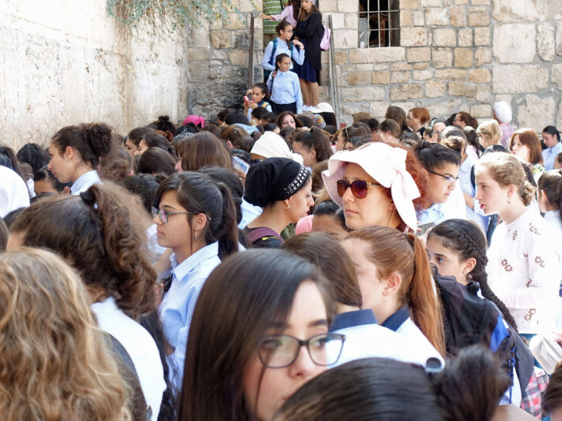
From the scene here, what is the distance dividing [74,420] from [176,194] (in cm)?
165

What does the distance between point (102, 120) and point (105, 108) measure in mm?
230

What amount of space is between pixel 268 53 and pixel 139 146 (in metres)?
6.12

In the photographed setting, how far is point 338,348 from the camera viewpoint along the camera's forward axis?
1656 mm

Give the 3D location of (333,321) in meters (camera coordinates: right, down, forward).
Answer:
(0.13, 0.27, 1.84)

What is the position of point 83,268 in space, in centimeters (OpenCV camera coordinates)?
(-54, 16, 203)

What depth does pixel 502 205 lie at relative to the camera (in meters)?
4.11

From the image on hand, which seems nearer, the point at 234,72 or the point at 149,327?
the point at 149,327

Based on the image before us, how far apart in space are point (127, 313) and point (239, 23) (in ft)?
38.0

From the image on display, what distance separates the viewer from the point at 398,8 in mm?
13621

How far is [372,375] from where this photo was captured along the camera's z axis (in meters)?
1.10

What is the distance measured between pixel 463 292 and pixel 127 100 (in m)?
7.24

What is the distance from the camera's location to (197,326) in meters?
1.50

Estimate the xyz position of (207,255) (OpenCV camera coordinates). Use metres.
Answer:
(-0.30, 0.18, 3.04)

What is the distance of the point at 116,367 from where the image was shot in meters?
1.67

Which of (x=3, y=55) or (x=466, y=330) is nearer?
(x=466, y=330)

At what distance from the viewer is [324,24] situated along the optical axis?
1335cm

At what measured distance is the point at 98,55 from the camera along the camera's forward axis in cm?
822

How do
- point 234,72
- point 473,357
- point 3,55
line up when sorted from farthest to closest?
point 234,72, point 3,55, point 473,357

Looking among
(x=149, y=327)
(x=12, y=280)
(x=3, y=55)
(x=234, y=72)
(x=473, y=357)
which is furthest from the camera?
(x=234, y=72)

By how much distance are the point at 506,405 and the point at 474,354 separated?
1.11 metres

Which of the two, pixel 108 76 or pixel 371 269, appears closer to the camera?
pixel 371 269

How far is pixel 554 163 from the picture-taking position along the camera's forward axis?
834 cm
